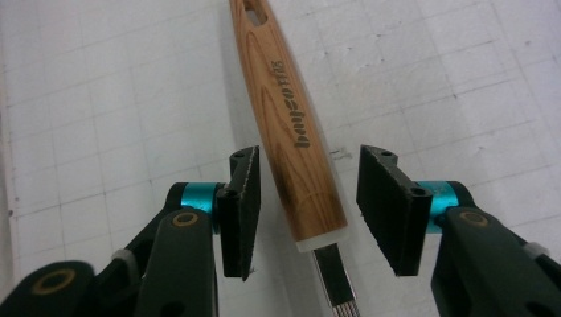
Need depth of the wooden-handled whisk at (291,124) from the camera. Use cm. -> 10.6
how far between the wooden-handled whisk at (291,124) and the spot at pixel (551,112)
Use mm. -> 108
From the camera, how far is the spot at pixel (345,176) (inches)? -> 4.8
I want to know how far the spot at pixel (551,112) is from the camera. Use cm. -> 11.7
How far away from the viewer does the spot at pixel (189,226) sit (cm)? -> 6.1
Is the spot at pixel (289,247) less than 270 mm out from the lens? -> Yes.
